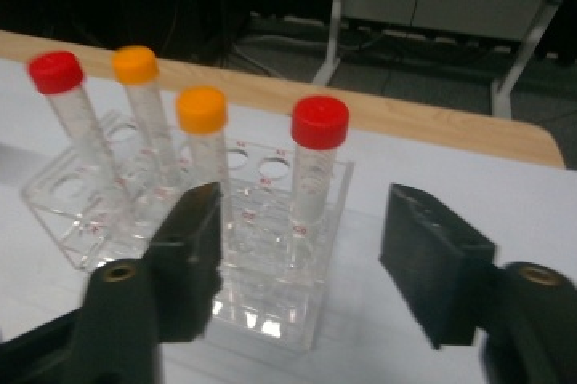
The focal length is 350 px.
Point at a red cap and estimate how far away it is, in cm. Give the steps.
Location: (55, 71)
Edge pixels: (34, 79), (78, 64)
Size in the image = √((78 − 34)² + (79 − 64)²) = 46 px
Physical size ≈ 1.9 cm
Distance = focal length × physical size ÷ size in the image = 350 × 1.9 ÷ 46 = 14.5 cm
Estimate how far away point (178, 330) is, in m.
0.074
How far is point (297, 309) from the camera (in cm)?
20.4
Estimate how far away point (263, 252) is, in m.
0.148
